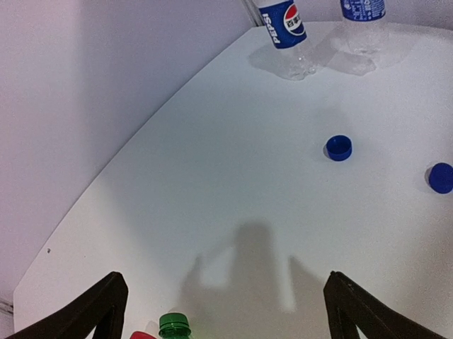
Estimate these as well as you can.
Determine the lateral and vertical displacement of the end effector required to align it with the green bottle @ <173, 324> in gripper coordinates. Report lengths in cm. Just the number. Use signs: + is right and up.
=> (-5, -14)
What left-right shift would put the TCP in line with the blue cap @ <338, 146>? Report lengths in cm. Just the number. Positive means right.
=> 13
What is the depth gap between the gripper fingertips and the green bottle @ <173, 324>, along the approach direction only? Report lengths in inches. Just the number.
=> 2
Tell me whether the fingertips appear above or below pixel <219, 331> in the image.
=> above
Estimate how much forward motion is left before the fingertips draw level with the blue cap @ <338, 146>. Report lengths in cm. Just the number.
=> 18
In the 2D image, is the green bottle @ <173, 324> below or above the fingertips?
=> below
